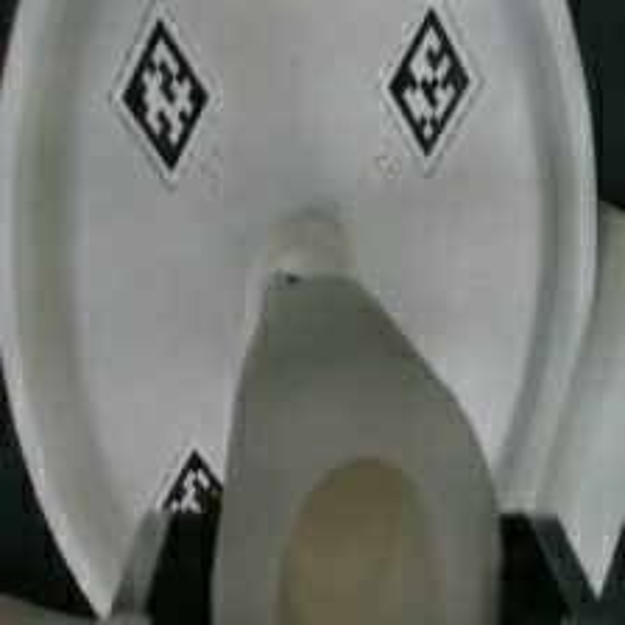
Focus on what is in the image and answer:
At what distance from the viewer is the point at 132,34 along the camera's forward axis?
143mm

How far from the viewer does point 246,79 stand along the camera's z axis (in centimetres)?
14.8

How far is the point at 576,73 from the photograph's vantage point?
14.3 cm

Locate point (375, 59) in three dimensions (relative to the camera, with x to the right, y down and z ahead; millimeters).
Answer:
(20, -47, 149)

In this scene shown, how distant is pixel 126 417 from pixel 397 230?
10.8 centimetres

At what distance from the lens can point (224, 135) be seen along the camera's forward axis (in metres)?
0.15

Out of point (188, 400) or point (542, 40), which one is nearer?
point (542, 40)

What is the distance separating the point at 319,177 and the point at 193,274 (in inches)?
1.94

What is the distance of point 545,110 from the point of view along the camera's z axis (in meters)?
0.15

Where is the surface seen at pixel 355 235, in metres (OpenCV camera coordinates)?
(0.014, -0.015, 0.160)

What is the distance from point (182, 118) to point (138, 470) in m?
0.08

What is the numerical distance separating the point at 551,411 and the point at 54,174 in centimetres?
17.8

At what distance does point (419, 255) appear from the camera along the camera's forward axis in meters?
0.16

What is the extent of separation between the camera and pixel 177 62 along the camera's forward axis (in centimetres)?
14.5

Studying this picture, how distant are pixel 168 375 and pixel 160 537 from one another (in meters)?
0.09

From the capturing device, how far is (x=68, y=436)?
0.16m

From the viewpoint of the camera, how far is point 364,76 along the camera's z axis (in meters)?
0.15

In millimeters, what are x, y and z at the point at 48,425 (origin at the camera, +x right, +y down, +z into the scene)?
(-95, 24, 156)

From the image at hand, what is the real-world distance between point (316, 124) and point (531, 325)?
0.09 meters
